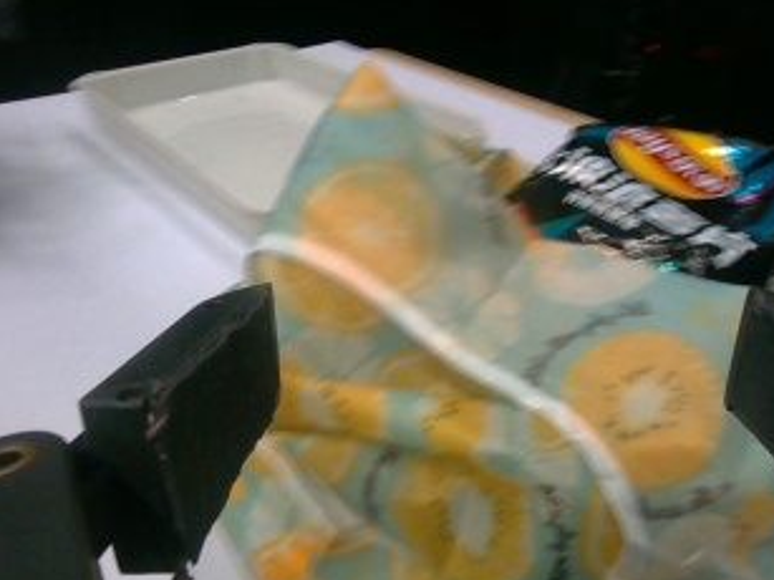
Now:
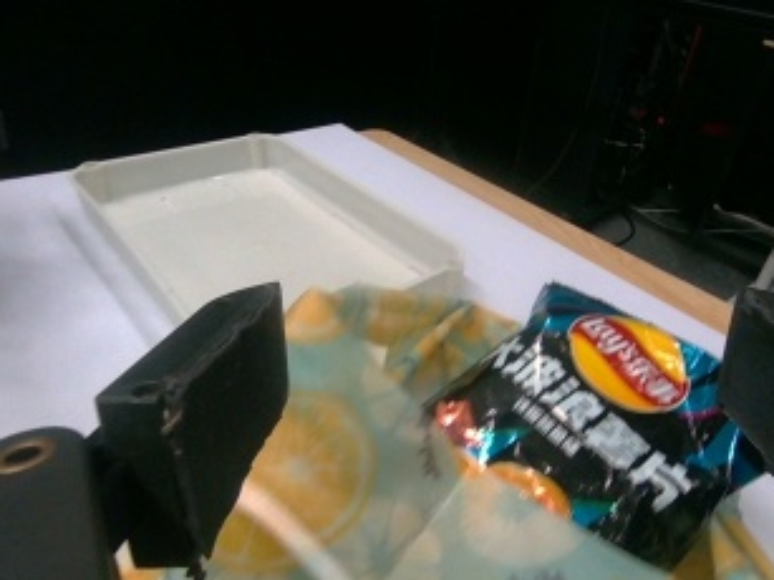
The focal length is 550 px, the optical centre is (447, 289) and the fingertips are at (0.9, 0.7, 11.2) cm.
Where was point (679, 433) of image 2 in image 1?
[733, 211]
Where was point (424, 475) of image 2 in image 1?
[493, 242]
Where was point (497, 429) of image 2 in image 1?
[554, 220]
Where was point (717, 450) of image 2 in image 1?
[773, 219]
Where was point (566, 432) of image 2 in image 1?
[621, 211]
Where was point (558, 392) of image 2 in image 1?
[609, 182]
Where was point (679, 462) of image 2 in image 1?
[738, 230]
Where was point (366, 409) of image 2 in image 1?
[432, 176]
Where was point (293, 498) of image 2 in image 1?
[369, 257]
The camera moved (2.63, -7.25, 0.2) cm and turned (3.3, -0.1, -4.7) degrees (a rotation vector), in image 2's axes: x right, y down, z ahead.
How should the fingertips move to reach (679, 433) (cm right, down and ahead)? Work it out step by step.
Match in image 1: (733, 211)
Lens distortion: small
Corrected for the turn = (733, 211) rotated by (-3.3, 0.1, 4.7) degrees = (737, 267)
Parallax in y = 267 - 433 = -166 px
Pixels from centre = 267 - 289 = -22 px
Depth = (focal length · move down - pixels from centre · move ahead) / parallax = (550 · (-7.25) - (-22) · 0.2) / (-166) = (-3987.5 - (-4.4)) / (-166) = -3983.1 / (-166) = 24.0 cm
Right of the camera = (x - centre x) · depth / focal length = (679 - 447) · 24.0 / 550 = 10.1 cm
Down from the camera = (y - centre y) · depth / focal length = (433 - 289) · 24.0 / 550 = 6.3 cm
From the fingertips = (right, down, depth) - fingertips = (10.1, 6.3, 24.0) - (0.9, 0.7, 11.2) = (9.2, 5.6, 12.8) cm
Would the fingertips close on that exact spot? no
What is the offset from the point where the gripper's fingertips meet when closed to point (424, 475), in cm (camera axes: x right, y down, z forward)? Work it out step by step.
Match in image 1: (493, 242)
Lens distortion: small
Corrected for the turn = (493, 242) rotated by (-3.3, 0.1, 4.7) degrees = (496, 278)
Parallax in y = 278 - 475 = -197 px
Pixels from centre = 278 - 289 = -11 px
Depth = (focal length · move down - pixels from centre · move ahead) / parallax = (550 · (-7.25) - (-11) · 0.2) / (-197) = (-3987.5 - (-2.2)) / (-197) = -3985.3 / (-197) = 20.2 cm
Right of the camera = (x - centre x) · depth / focal length = (424 - 447) · 20.2 / 550 = -0.8 cm
Down from the camera = (y - centre y) · depth / focal length = (475 - 289) · 20.2 / 550 = 6.8 cm
From the fingertips = (right, down, depth) - fingertips = (-0.8, 6.8, 20.2) - (0.9, 0.7, 11.2) = (-1.7, 6.1, 9.0) cm
Would the fingertips close on that exact spot? no
